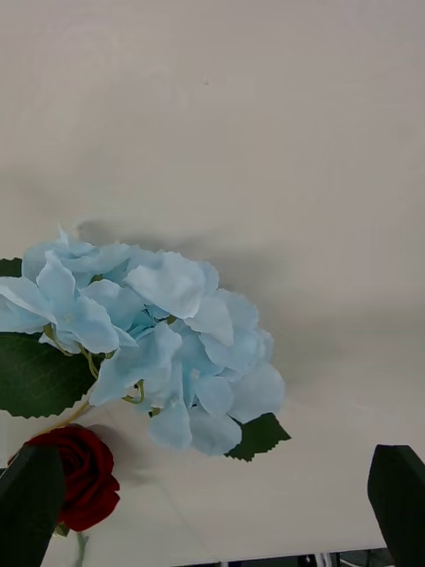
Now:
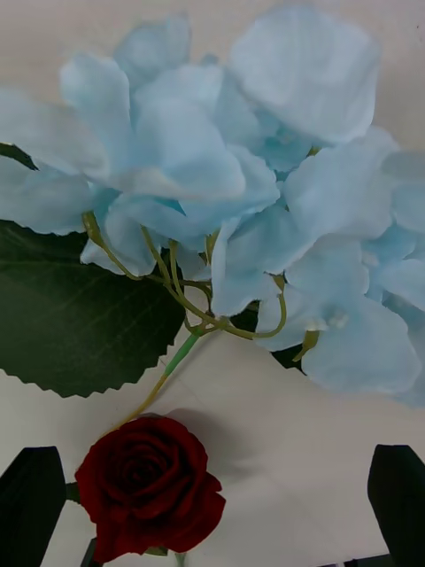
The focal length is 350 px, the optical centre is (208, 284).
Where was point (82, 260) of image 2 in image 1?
[39, 341]
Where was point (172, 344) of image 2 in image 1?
[85, 393]
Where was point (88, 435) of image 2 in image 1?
[23, 433]
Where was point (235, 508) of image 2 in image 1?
[131, 507]
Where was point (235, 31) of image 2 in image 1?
[163, 205]
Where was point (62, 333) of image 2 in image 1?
[19, 380]
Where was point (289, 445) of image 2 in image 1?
[177, 464]
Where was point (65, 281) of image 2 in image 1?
[27, 350]
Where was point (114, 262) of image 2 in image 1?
[57, 345]
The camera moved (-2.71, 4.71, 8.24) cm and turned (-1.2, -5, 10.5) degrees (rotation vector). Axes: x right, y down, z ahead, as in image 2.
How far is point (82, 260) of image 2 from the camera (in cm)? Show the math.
In image 1: (39, 341)
Lens distortion: small
Without the rotation = (39, 341) rotated by (1.2, 5, -10.5) degrees = (87, 358)
Disparity in y = 358 − 260 = 98 px
Pixels from centre = 358 − 284 = 74 px
Depth = (focal length × move down − pixels from centre × move ahead) ÷ disparity = (350 × 4.71 − 74 × 8.24) ÷ 98 = (1648.5 − 609.76) ÷ 98 = 1038.74 ÷ 98 = 10.6 cm
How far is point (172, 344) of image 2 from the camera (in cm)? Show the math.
In image 1: (85, 393)
Lens distortion: small
Without the rotation = (85, 393) rotated by (1.2, 5, -10.5) degrees = (139, 400)
Disparity in y = 400 − 344 = 56 px
Pixels from centre = 400 − 284 = 116 px
Depth = (focal length × move down − pixels from centre × move ahead) ÷ disparity = (350 × 4.71 − 116 × 8.24) ÷ 56 = (1648.5 − 955.84) ÷ 56 = 692.66 ÷ 56 = 12.4 cm
